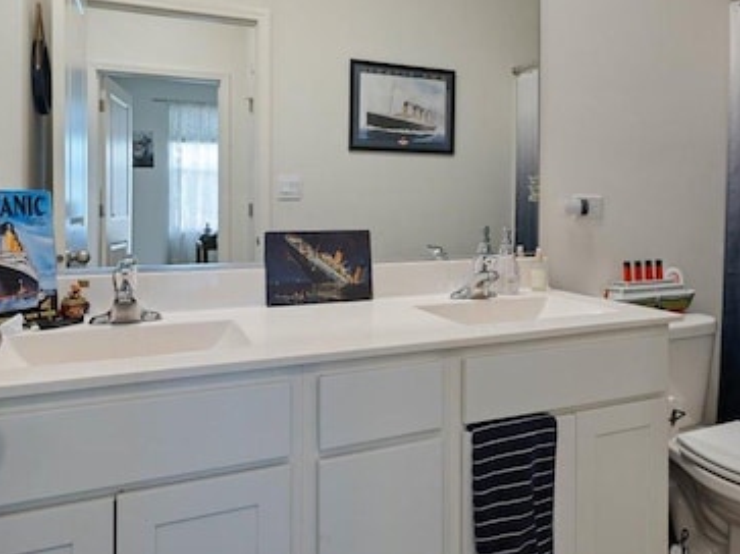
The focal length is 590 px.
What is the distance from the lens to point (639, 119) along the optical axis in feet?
6.69

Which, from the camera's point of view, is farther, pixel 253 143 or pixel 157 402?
pixel 253 143

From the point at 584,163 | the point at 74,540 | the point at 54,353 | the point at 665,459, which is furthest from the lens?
the point at 584,163

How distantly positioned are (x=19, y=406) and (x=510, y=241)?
141 centimetres

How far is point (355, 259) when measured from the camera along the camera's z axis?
1701 mm

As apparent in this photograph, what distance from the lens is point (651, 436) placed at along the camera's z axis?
1.50 meters

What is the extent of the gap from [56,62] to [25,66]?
0.06 metres

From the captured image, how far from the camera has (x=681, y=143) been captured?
2.13 metres

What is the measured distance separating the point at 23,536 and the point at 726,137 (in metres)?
2.48

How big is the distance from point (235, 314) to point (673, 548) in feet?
5.15

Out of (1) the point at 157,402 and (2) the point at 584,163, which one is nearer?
(1) the point at 157,402

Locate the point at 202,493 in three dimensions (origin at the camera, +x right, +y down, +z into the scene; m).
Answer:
(-0.29, 0.37, 1.08)

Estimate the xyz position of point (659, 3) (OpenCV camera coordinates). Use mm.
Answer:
(1052, -995, 2033)

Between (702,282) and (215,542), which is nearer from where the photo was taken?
(215,542)

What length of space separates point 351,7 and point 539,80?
0.66 meters

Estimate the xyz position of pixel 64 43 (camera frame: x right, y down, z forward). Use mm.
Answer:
(-727, -561, 1425)

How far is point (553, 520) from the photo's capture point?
1381 mm

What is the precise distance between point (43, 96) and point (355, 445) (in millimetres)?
1097

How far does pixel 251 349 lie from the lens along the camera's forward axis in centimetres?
114

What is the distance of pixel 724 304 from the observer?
7.51ft

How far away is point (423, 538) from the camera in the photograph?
1259 mm

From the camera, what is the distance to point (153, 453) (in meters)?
1.04

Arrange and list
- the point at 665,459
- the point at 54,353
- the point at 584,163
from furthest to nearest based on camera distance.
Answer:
1. the point at 584,163
2. the point at 665,459
3. the point at 54,353
